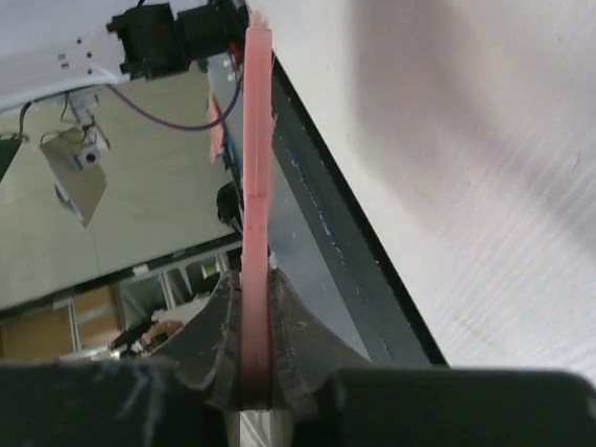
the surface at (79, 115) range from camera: 93.8 centimeters
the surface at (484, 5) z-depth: 16.1 centimeters
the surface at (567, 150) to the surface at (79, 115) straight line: 99.1 centimeters
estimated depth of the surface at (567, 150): 14.7 centimeters
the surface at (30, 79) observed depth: 49.3 centimeters
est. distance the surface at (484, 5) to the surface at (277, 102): 34.4 centimeters
